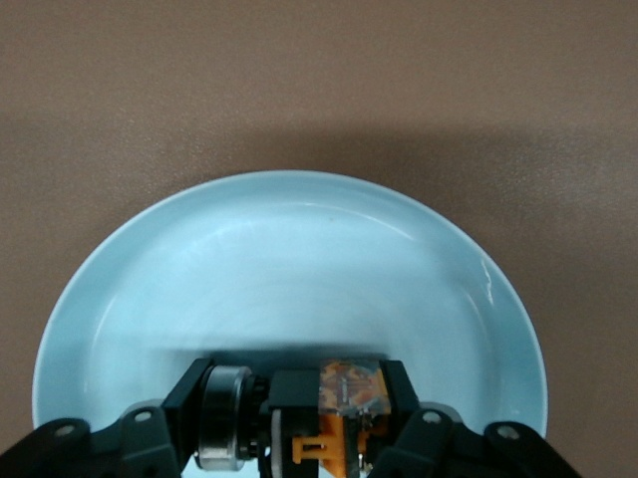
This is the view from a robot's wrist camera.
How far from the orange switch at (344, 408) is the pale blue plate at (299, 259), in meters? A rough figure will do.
0.05 m.
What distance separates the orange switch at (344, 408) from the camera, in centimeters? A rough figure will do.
12 cm.
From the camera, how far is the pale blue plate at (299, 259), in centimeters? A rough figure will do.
14 cm.
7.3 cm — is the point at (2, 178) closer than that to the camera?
No.
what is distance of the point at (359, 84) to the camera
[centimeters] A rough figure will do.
14 cm.
